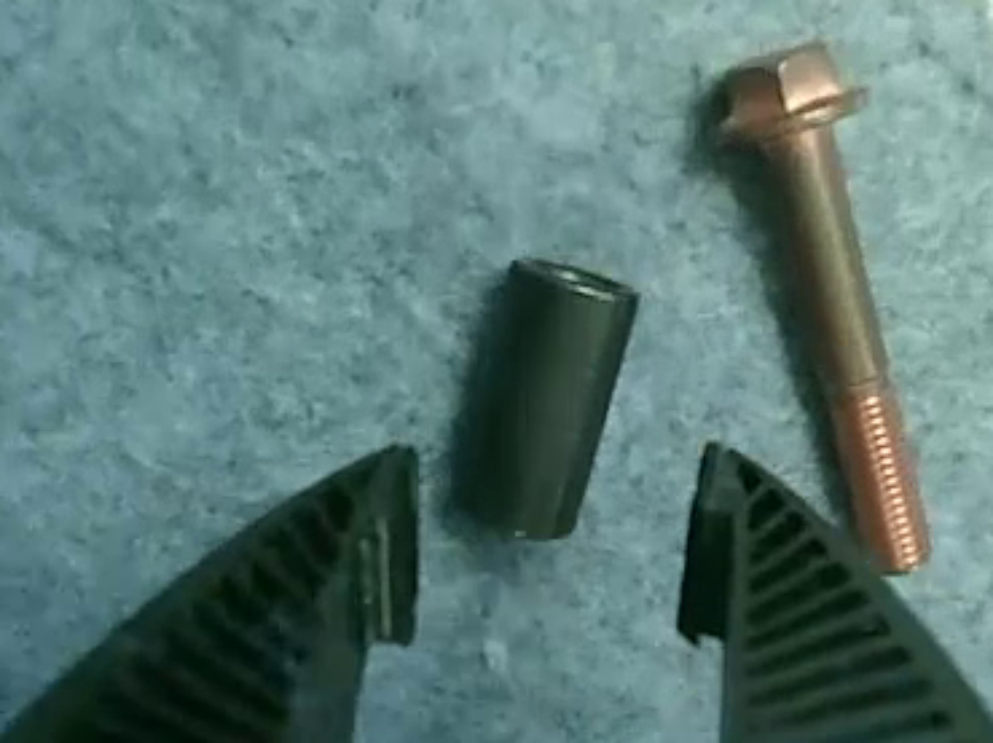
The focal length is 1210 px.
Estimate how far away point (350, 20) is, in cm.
16.7
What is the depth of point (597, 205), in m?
0.171
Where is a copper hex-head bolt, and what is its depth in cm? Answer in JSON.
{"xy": [833, 315], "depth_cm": 16.4}
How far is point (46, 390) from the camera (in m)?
0.169
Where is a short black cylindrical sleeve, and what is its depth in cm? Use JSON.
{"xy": [551, 395], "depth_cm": 15.7}
